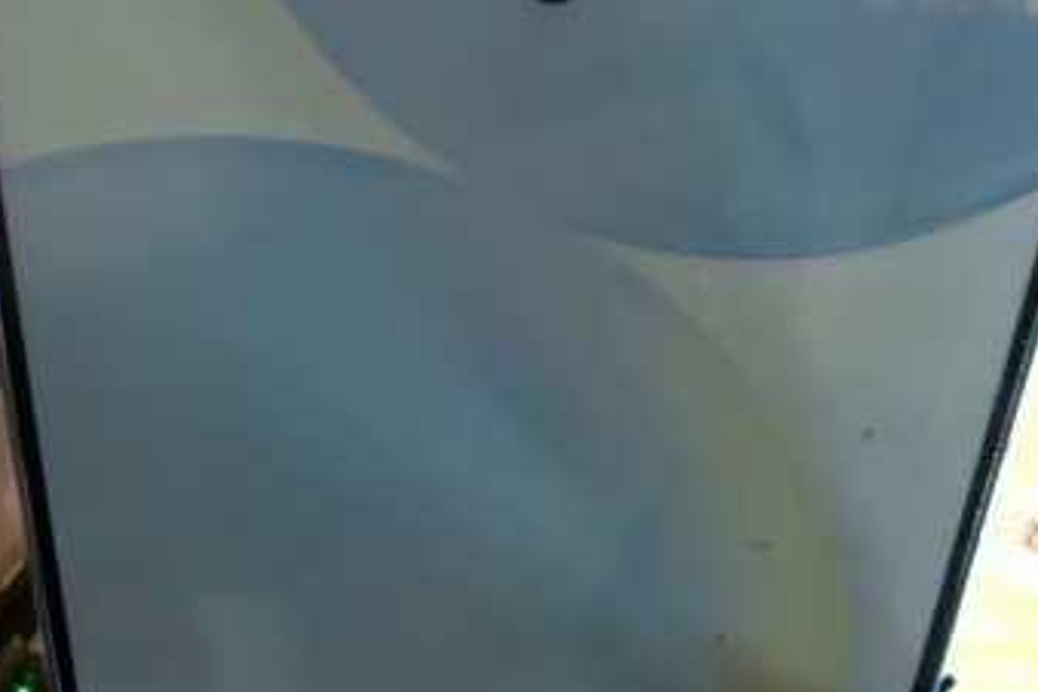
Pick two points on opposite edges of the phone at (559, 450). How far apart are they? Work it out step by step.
Physical span ≈ 7.6 cm
Opposite edges: (16, 450), (996, 450)
Span in pixels = 996 − 16 = 980 px
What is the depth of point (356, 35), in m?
0.066
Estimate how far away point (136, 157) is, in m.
0.069
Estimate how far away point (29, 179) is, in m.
0.069
